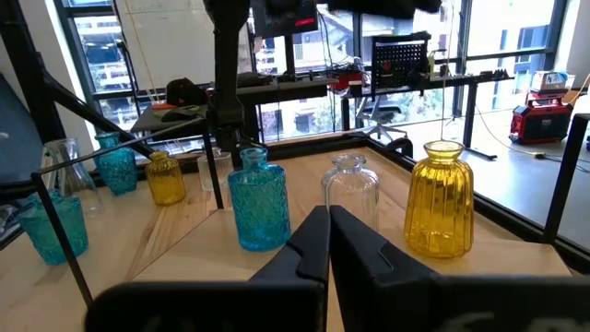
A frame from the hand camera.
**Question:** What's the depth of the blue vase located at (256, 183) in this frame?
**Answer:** 12.5 inches.

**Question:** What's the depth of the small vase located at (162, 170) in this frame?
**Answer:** 22.1 inches.

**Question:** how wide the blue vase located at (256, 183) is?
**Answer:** 2.3 inches.

